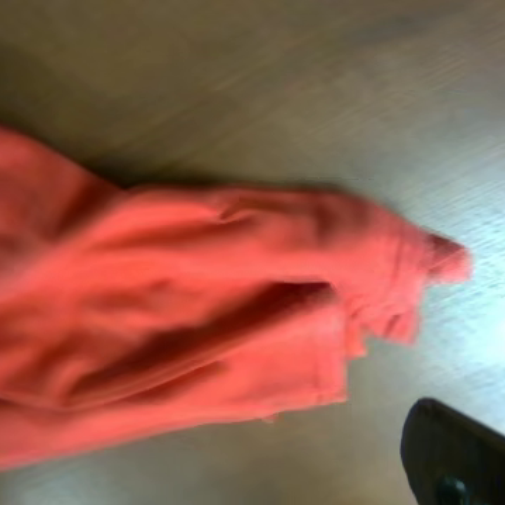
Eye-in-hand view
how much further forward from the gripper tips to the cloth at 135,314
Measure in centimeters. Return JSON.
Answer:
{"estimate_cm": 15.2}
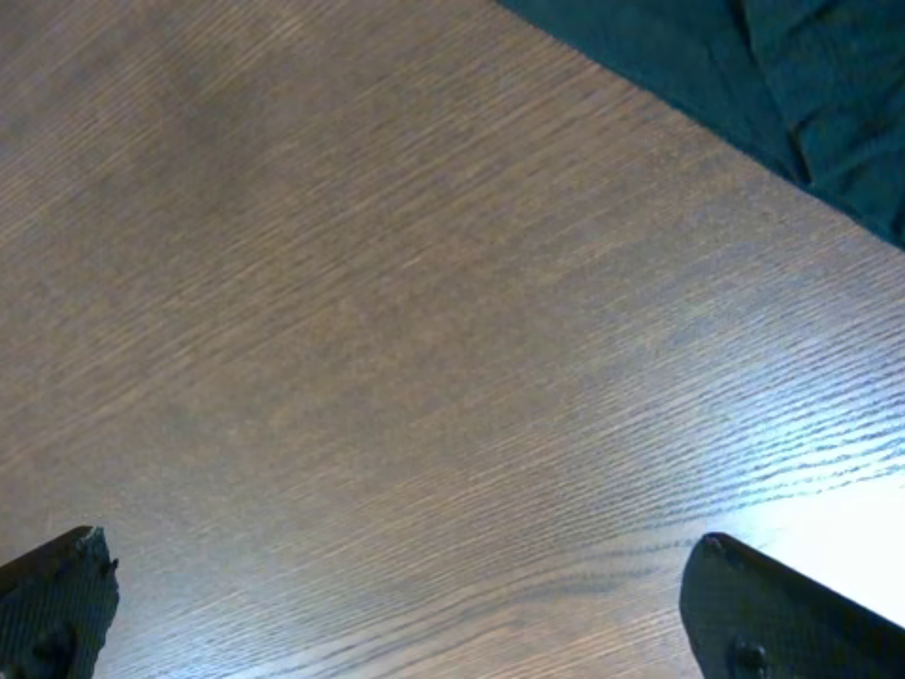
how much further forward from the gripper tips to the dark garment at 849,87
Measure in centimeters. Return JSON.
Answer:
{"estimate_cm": 17.1}
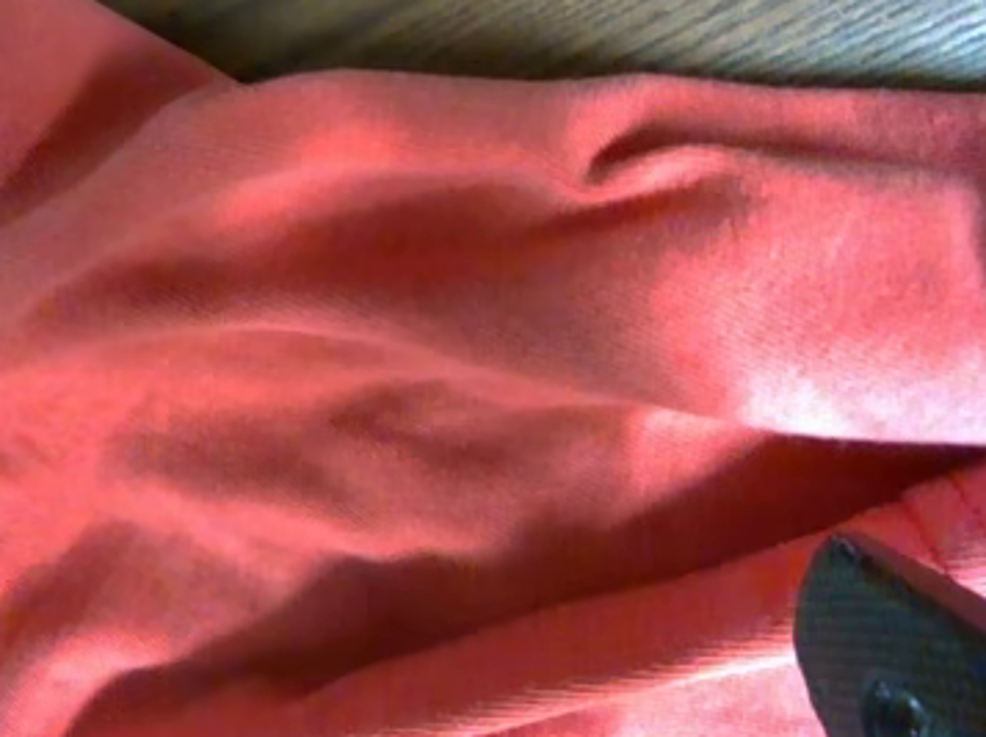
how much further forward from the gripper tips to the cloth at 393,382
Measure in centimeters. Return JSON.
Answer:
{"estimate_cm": 5.6}
